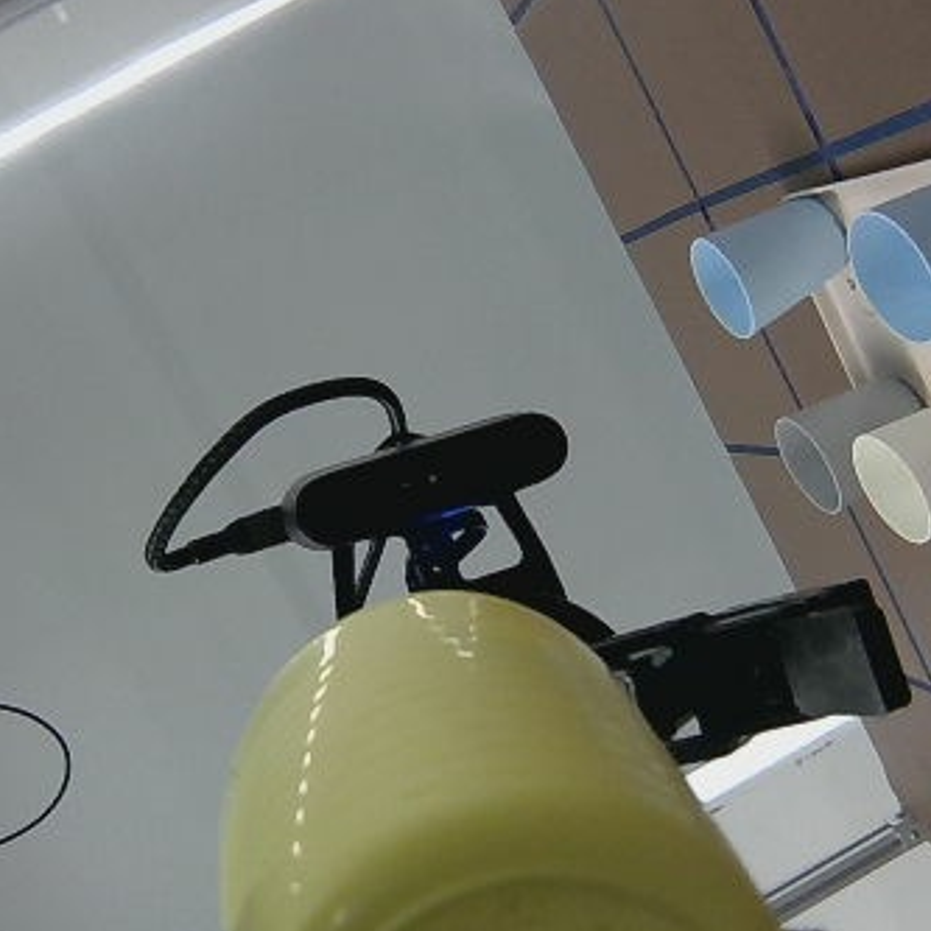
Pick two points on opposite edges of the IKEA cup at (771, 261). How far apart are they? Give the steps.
Actual span ≈ 6.6 cm
Opposite edges: (752, 217), (792, 306)
Apparent span = √((792 - 752)² + (306 - 217)²) = 98 px
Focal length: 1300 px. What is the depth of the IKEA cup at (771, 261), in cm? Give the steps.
Distance from the camera = focal length × actual span / apparent span = 1300 × 6.6 / 98 = 87.6 cm
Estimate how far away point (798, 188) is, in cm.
90.7
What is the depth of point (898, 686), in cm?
27.9
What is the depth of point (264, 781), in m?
0.165
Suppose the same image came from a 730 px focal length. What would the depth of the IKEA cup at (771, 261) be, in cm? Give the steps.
Distance from the camera = focal length × actual span / apparent span = 730 × 6.6 / 98 = 49.2 cm
